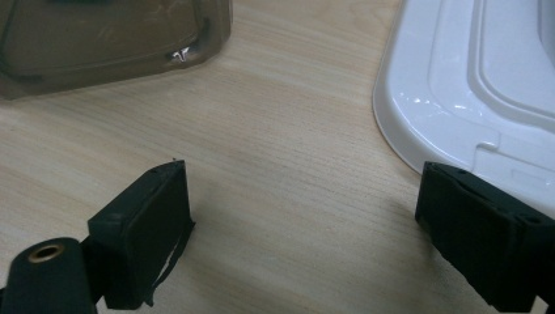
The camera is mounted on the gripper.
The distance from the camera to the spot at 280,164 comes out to 114 mm.
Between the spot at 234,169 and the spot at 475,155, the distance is 89 mm.
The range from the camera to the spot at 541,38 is 130 mm.
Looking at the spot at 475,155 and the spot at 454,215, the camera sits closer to the spot at 454,215.
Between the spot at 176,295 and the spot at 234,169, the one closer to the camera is the spot at 176,295.
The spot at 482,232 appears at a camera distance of 63 mm.
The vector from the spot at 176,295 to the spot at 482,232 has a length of 88 mm.
